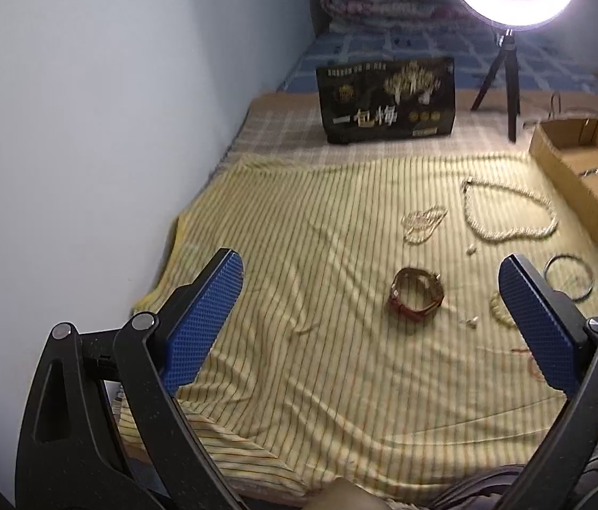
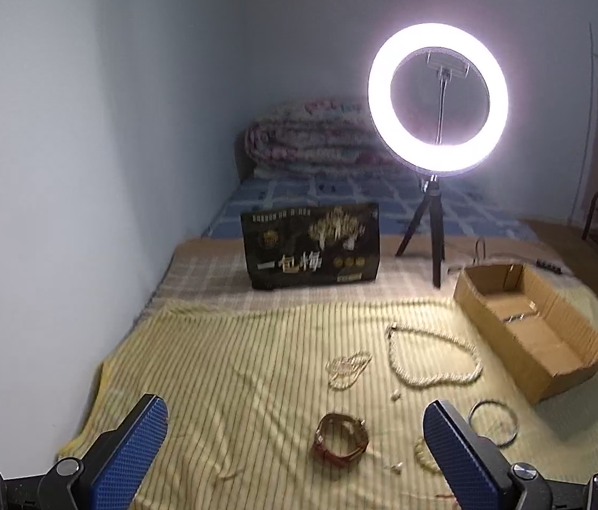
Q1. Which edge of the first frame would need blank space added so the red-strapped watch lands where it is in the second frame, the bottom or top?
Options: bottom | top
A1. top

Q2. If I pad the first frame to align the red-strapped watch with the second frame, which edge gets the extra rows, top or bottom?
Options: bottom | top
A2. top

